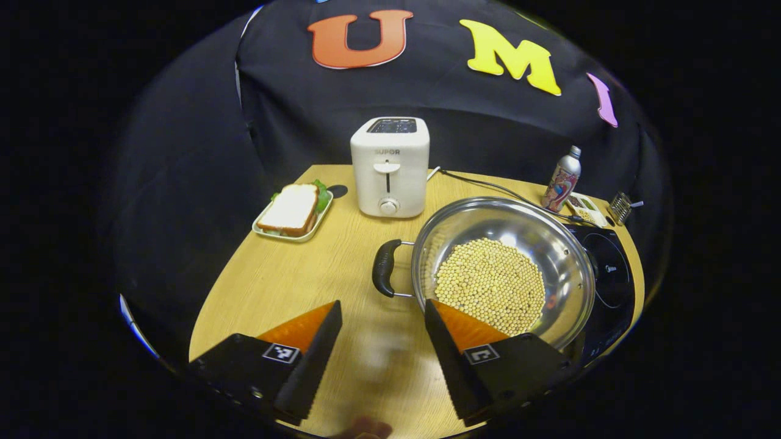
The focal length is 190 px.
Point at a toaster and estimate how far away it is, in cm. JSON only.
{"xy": [388, 144], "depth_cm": 24.6}
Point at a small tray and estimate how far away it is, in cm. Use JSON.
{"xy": [275, 235], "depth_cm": 29.7}
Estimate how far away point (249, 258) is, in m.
0.273
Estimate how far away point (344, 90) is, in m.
0.422
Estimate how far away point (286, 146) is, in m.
0.543
